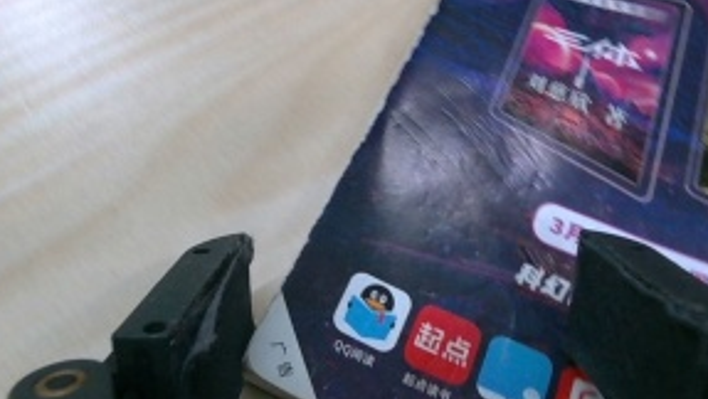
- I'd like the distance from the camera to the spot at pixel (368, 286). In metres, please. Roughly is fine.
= 0.09
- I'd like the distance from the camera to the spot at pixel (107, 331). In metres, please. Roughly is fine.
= 0.11
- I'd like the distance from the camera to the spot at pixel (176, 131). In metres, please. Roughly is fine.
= 0.13
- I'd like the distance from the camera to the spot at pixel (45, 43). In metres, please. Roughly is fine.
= 0.14
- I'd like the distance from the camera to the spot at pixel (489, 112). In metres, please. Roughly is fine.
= 0.12
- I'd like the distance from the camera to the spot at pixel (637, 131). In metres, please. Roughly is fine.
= 0.12
